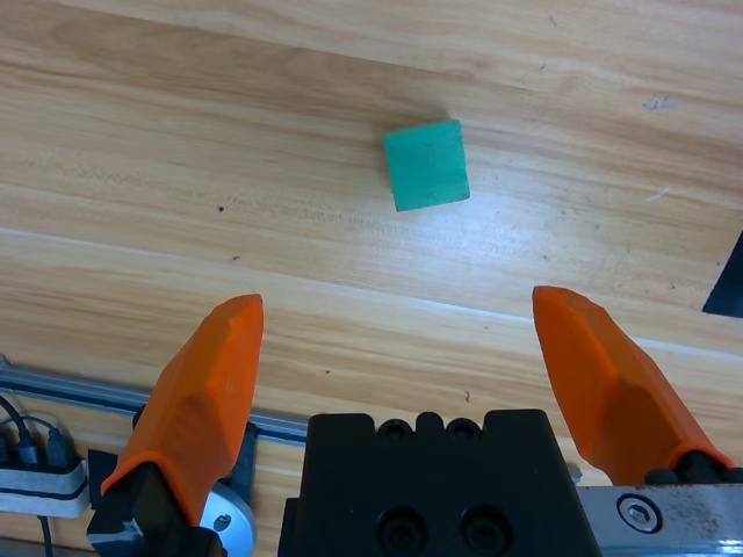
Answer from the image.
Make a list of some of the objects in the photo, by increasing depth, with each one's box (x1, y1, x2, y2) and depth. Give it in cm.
1. metal rail: [577, 484, 743, 557], 6.6 cm
2. green cube: [384, 121, 470, 211], 23.8 cm
3. metal rail: [0, 354, 306, 446], 34.8 cm
4. white power strip: [0, 460, 89, 519], 38.1 cm

